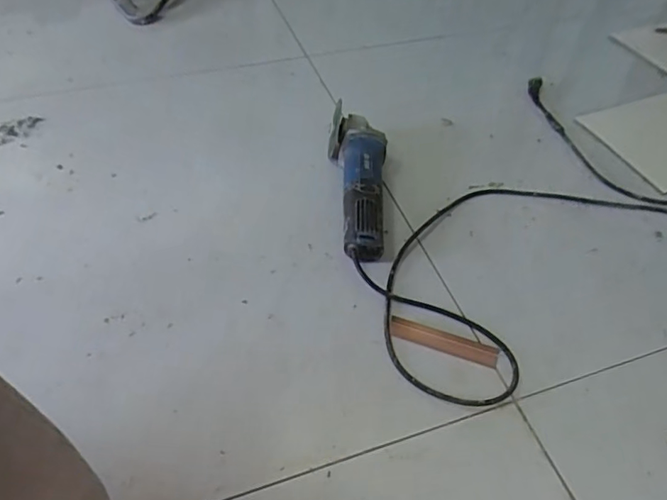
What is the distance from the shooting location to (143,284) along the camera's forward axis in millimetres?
680

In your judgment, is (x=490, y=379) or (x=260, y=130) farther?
(x=260, y=130)

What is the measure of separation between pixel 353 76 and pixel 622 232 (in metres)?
0.581

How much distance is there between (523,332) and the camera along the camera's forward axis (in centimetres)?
63.1

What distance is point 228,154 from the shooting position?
85.5 centimetres

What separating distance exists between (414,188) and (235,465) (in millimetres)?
612

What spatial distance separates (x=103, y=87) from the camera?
912 mm

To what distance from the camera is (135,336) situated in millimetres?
637

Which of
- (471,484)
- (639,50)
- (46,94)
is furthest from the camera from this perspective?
(639,50)

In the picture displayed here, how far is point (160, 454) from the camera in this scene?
0.548 metres

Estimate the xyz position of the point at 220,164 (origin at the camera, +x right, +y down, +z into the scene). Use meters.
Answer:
(-0.178, -0.134, 0.837)

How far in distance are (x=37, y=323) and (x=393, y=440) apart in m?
0.441

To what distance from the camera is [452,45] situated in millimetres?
1014

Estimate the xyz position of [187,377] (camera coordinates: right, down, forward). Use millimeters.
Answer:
(-166, 145, 607)

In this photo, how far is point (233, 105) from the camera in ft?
3.035

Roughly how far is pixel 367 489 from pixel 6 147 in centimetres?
71.4

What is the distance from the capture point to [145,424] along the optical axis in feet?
1.871

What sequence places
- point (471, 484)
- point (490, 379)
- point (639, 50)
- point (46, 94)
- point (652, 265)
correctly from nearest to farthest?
point (471, 484) < point (490, 379) < point (652, 265) < point (46, 94) < point (639, 50)

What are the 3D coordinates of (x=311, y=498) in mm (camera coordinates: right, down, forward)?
(-22, 246, 528)

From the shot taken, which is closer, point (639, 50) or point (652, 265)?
point (652, 265)

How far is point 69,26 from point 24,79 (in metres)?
0.199

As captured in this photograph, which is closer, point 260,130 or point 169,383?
point 169,383

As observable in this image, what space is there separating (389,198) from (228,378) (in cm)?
33.8
